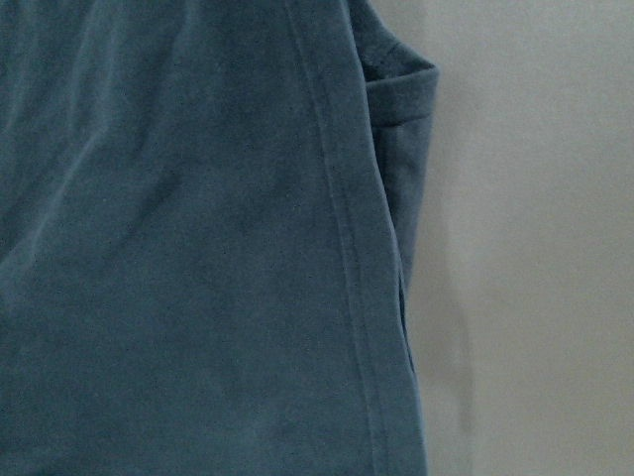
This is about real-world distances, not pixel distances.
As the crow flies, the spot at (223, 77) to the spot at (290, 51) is three centimetres.
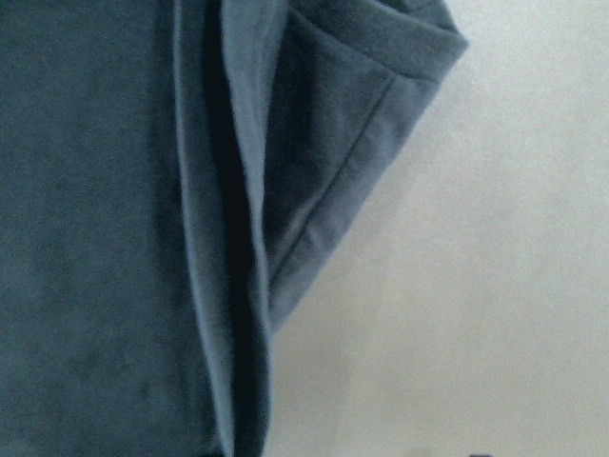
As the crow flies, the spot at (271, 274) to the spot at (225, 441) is five centimetres.
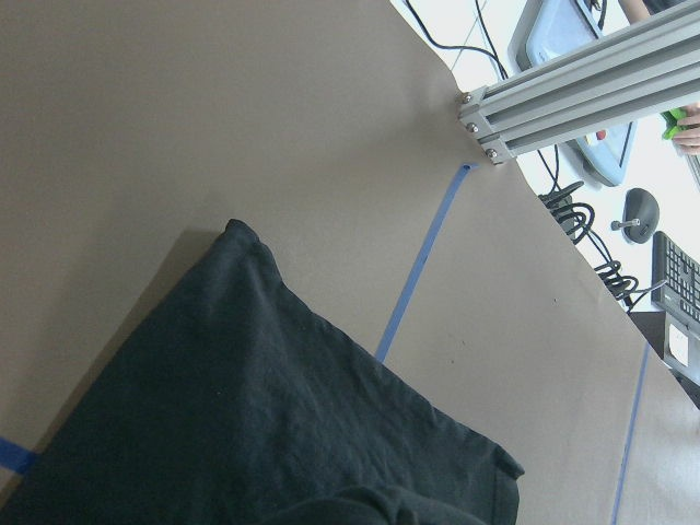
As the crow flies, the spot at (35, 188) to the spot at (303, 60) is nineteen centimetres.
